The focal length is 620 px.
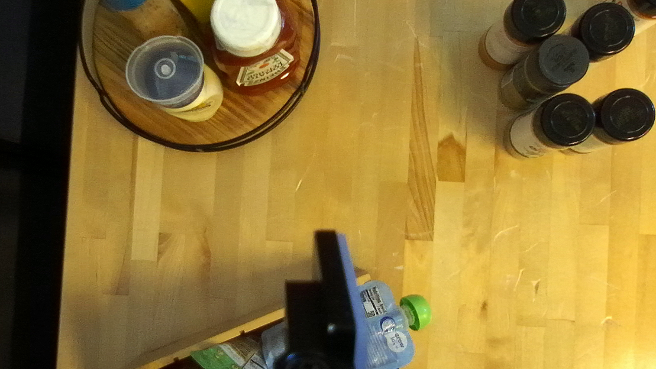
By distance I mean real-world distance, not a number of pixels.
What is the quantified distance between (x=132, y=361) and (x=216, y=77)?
1.009 ft

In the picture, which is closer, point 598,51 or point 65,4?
point 598,51

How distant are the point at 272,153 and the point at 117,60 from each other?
18.6 centimetres

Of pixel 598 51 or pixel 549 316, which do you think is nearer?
pixel 598 51

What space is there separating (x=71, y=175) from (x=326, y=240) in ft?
1.879

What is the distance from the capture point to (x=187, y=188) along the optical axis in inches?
25.19

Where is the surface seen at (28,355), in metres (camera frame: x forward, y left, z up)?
(0.835, 0.426, -0.243)

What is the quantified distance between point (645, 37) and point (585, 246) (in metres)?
0.215

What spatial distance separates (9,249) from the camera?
79.4cm

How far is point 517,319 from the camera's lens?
2.088 ft

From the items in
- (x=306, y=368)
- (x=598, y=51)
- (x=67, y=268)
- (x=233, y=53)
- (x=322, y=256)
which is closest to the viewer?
(x=306, y=368)

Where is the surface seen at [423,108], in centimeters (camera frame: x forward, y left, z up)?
(65.0, -9.6, 7.7)

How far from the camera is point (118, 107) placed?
622 mm

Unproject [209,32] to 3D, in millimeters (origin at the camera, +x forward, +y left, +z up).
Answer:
(552, 106, 136)

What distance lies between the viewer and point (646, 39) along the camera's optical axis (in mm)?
658

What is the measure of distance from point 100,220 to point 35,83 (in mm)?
333

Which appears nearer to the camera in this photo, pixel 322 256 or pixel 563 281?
pixel 322 256

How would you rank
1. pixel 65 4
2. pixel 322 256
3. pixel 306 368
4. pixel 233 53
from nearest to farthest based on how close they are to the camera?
pixel 306 368 < pixel 322 256 < pixel 233 53 < pixel 65 4

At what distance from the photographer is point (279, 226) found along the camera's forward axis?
2.097 ft

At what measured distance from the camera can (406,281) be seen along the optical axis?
0.637 meters

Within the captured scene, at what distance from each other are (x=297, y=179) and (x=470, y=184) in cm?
17.4

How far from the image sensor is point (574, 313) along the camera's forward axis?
638 millimetres

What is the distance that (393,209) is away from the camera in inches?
25.29
